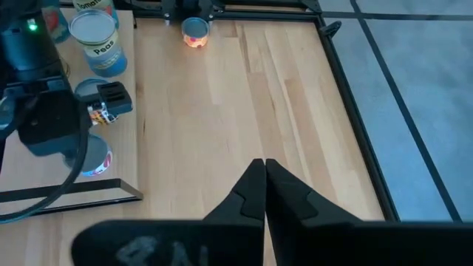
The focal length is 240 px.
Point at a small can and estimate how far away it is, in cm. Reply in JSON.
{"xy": [92, 29], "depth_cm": 37.9}
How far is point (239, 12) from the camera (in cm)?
63.6
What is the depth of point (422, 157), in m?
1.68
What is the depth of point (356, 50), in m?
1.93
